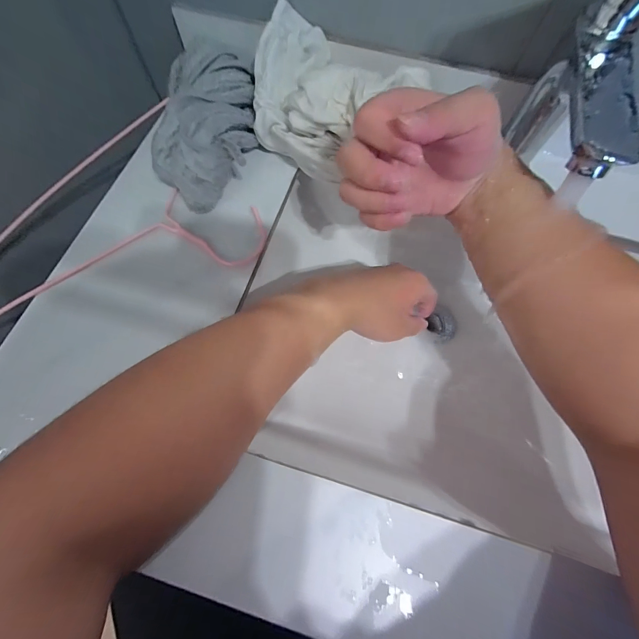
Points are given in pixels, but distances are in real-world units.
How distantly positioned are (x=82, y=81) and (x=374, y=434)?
57.3 cm

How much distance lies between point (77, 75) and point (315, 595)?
609mm

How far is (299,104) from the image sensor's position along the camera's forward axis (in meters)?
0.267

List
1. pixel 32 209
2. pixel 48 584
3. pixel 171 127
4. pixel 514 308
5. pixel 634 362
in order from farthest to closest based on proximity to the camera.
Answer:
1. pixel 32 209
2. pixel 171 127
3. pixel 514 308
4. pixel 634 362
5. pixel 48 584

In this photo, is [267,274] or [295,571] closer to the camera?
[295,571]

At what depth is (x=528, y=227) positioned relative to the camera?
22.3 centimetres

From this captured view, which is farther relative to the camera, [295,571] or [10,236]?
[10,236]

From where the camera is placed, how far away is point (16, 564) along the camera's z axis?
0.131m

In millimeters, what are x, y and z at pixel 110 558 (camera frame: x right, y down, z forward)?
(-112, 128, 162)

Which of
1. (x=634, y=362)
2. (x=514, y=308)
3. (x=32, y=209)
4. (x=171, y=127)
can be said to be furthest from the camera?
(x=32, y=209)

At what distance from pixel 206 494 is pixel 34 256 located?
343mm

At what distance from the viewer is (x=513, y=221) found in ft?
0.751

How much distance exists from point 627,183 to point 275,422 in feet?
1.783

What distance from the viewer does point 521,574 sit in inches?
8.36

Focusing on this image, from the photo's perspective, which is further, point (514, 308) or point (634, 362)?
point (514, 308)

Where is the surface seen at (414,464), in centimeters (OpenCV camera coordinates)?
(9.9, 15.2, 31.8)

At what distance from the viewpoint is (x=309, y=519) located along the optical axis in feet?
0.739

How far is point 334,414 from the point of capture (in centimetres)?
34.4

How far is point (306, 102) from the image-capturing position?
26.4 centimetres

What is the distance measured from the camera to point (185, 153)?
26.7cm

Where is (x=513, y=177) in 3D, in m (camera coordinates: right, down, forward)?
(0.147, -0.107, 0.230)

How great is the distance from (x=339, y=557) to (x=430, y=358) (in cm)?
25.3

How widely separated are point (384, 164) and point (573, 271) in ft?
0.487
